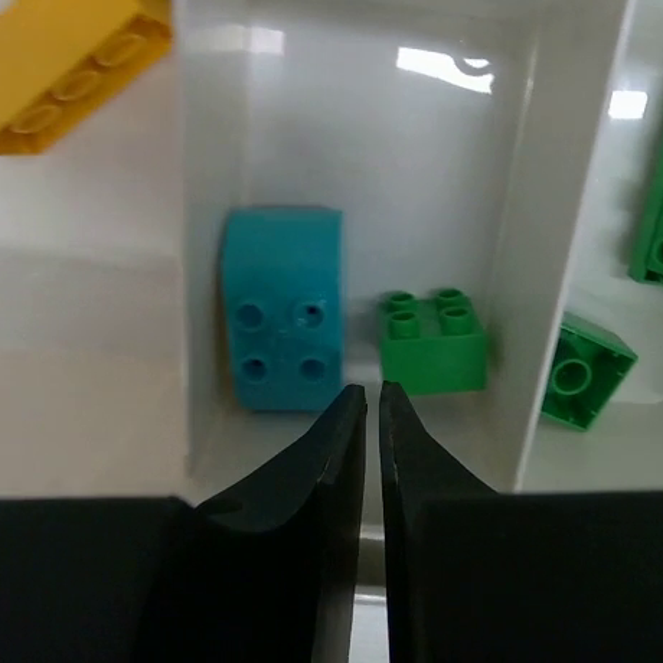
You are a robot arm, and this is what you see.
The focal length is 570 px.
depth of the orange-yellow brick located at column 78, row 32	0.137 meters.
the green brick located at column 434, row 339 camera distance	0.170 meters.
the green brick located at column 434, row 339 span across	0.031 meters.
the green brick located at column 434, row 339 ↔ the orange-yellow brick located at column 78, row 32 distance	0.121 meters.
